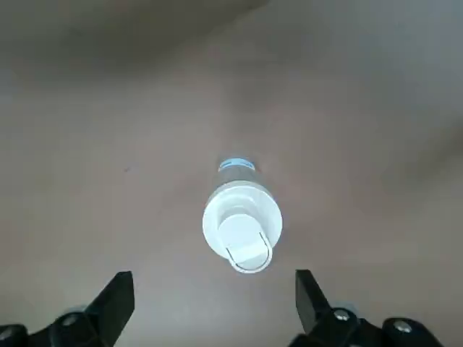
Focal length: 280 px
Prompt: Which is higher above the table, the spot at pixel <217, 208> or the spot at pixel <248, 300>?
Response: The spot at pixel <217, 208>

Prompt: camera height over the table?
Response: ~16.6 inches

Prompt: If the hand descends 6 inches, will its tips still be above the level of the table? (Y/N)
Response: Y

